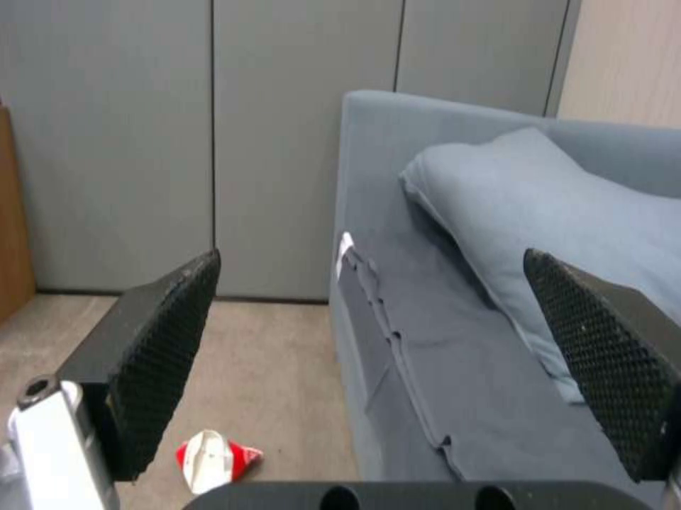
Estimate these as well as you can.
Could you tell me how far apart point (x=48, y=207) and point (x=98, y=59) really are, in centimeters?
Roughly 38.8 cm in a straight line.
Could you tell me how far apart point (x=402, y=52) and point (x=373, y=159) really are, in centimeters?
Roughly 32.3 cm in a straight line.
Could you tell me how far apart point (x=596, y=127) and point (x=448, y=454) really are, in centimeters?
Roughly 100.0 cm in a straight line.
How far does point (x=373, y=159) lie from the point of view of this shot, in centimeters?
Estimated at 104.2 cm.
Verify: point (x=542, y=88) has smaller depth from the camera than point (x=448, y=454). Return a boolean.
false
